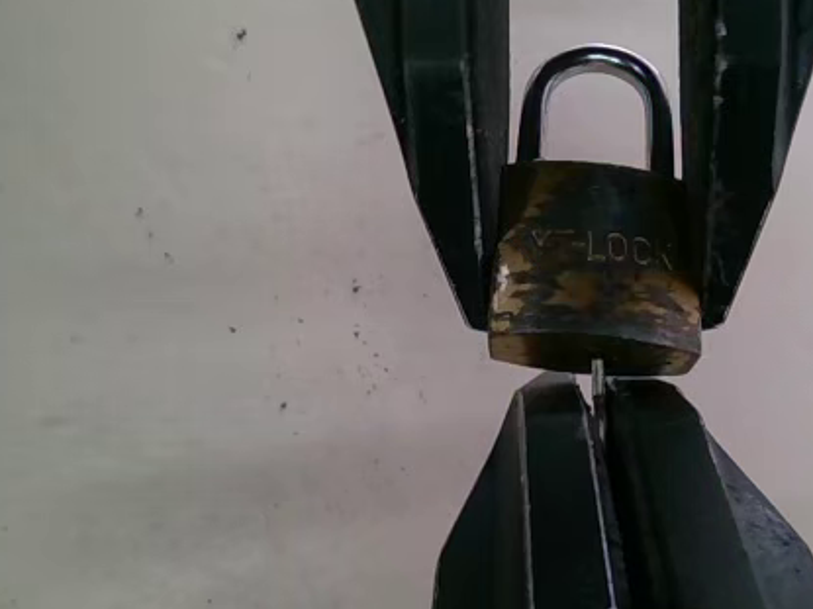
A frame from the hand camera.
The physical width of the brass padlock comes out to 21 mm.
